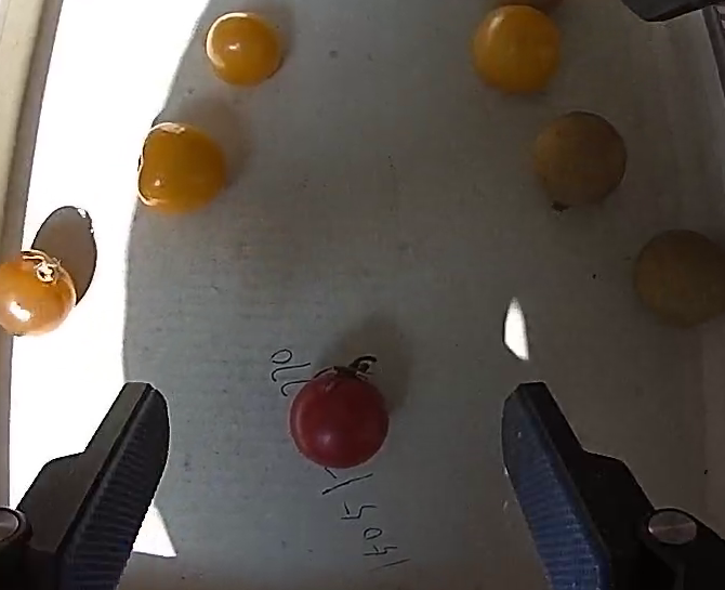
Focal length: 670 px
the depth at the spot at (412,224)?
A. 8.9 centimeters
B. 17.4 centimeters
B
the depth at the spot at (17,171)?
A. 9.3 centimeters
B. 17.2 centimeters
B
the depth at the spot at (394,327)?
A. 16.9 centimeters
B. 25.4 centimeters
A
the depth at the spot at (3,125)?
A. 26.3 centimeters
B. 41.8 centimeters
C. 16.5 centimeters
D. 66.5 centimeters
C
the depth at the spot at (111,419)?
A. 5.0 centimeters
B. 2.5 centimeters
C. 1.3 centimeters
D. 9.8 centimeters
D
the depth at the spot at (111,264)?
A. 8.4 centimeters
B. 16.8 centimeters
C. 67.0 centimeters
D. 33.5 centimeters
B
